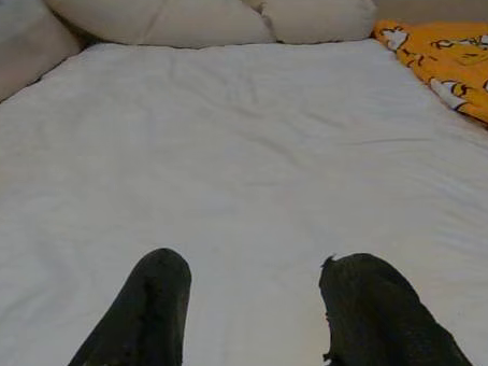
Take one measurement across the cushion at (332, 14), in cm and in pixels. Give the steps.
Actual span ≈ 27.4 cm
Edge pixels: (263, 17), (376, 13)
Span in pixels = √((376 - 263)² + (17 - 13)²) = 113 px
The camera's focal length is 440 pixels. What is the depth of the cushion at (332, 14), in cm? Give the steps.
Depth = focal length · actual span / span in pixels = 440 · 27.4 / 113 = 106.7 cm
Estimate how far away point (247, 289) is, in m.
0.363
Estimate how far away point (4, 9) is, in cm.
82.1
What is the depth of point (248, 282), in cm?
36.9
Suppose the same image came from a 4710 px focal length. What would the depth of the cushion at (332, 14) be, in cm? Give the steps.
Depth = focal length · actual span / span in pixels = 4710 · 27.4 / 113 = 1142.1 cm
